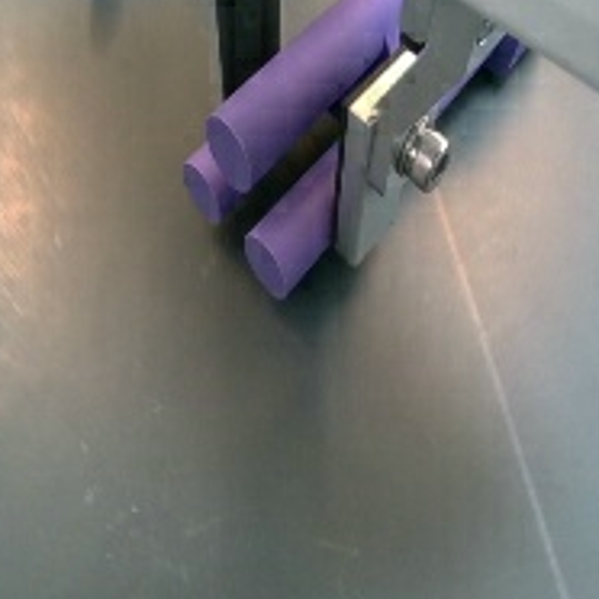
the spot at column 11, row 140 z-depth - 15.8 centimetres.
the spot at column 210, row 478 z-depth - 12.2 centimetres.
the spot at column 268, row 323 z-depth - 14.0 centimetres.
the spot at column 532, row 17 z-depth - 6.5 centimetres.
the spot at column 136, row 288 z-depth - 14.0 centimetres.
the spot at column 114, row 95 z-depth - 17.0 centimetres.
